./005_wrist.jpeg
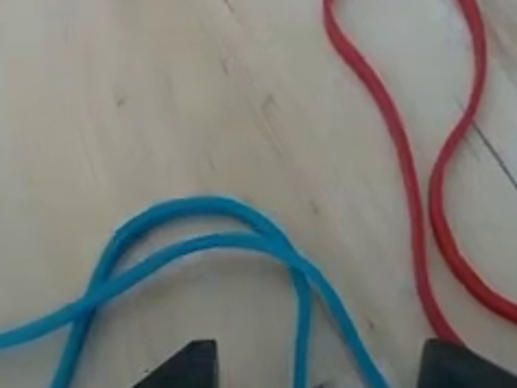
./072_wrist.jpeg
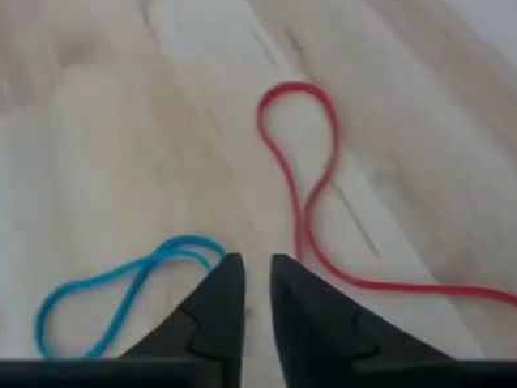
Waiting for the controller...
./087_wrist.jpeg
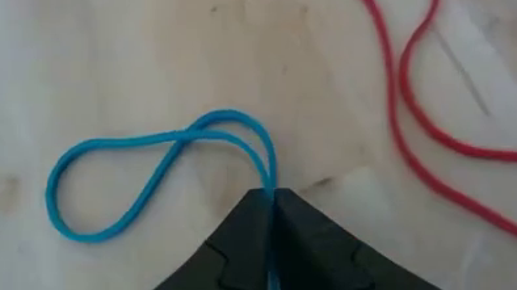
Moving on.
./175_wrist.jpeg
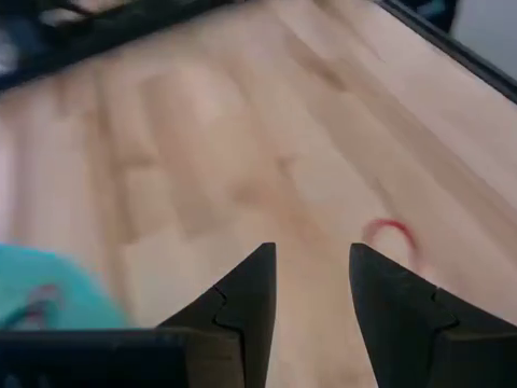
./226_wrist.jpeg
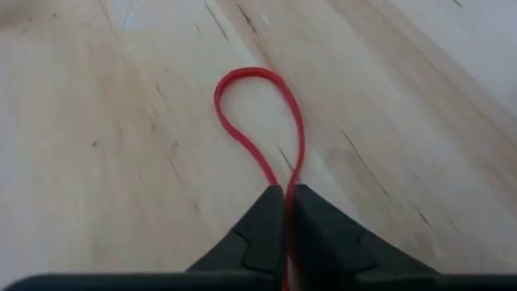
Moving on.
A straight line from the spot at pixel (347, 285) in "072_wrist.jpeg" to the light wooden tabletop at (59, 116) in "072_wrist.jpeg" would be 5 inches long.
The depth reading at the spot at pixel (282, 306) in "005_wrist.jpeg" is 4 inches.
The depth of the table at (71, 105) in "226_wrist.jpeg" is 5 inches.
